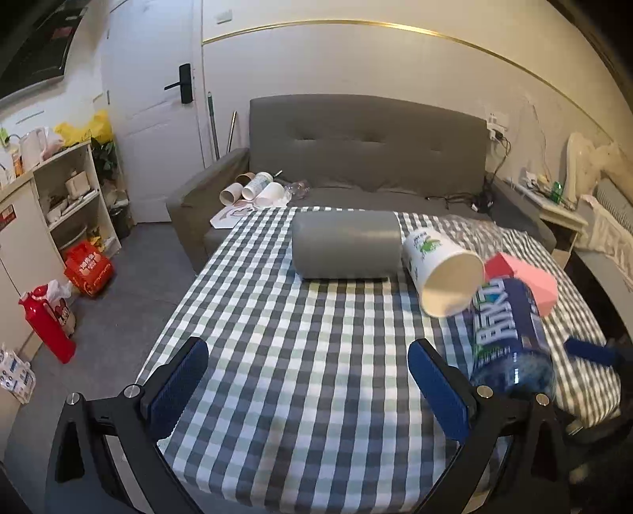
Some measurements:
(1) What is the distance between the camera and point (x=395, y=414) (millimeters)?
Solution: 140
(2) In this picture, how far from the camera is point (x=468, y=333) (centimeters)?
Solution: 18.7
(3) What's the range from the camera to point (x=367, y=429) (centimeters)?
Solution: 13.3
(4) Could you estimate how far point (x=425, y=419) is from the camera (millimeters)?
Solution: 133
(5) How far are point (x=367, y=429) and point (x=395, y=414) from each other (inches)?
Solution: 0.9
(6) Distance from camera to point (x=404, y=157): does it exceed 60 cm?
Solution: Yes.
